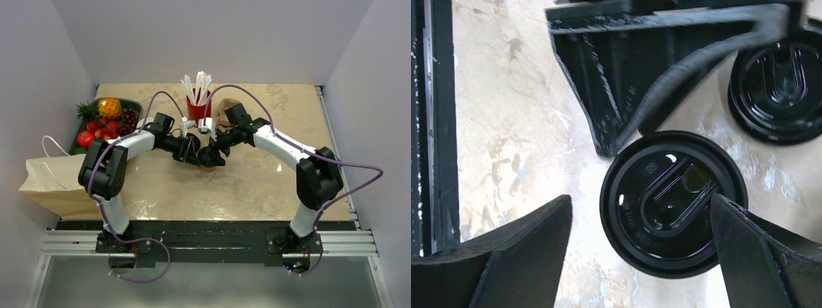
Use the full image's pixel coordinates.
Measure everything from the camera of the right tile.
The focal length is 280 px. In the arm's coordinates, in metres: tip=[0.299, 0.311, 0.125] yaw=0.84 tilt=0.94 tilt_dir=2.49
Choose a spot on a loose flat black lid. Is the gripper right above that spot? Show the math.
Loose flat black lid: at (793, 80)
Where the gripper would land: (643, 199)
Offset right in the image ≈ 0.116 m
Offset up in the image ≈ 0.093 m
Image right, in the arm's axes = (cos(yaw), sin(yaw)) = (cos(0.84), sin(0.84)) = (0.667, 0.745)
Image up, in the arm's axes = (-sin(yaw), cos(yaw)) = (-0.745, 0.667)
Move = offset right × image right + offset up × image up = 0.116 × (0.667, 0.745) + 0.093 × (-0.745, 0.667) = (0.008, 0.148) m
Goal = tip + move = (0.299, 0.311) + (0.008, 0.148) = (0.307, 0.459) m
Distance to move = √(0.008² + 0.148²) = 0.148 m
Lined up (within 0.02 m)? 0.148 ≥ 0.02, so no
